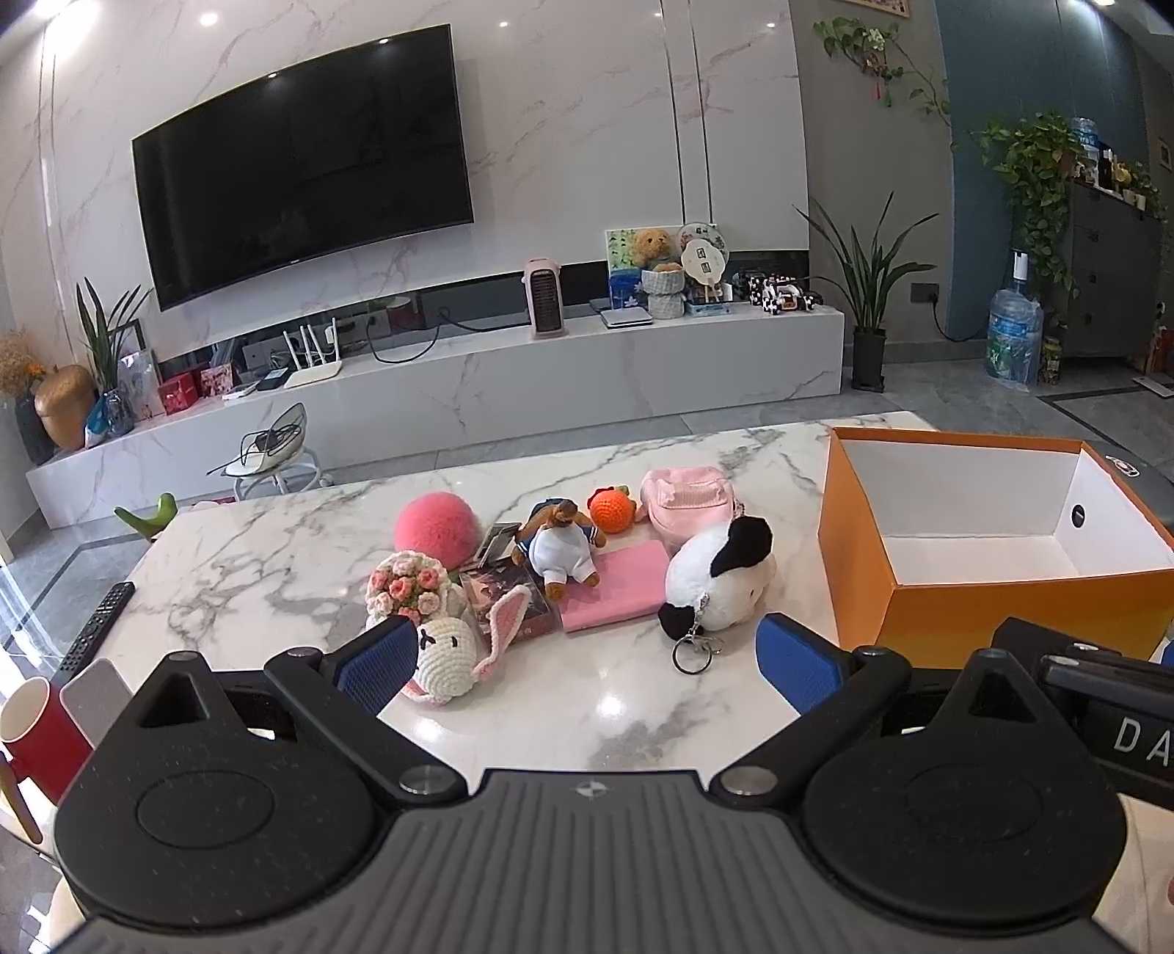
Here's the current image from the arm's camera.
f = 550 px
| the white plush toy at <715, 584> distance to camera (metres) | 0.368 |
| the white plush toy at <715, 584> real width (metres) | 0.084 |
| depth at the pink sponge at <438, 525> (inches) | 18.3 |
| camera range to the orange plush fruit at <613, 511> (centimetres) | 52.9 |
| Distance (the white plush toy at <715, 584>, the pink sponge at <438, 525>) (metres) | 0.242 |
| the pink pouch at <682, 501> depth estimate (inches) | 19.7 |
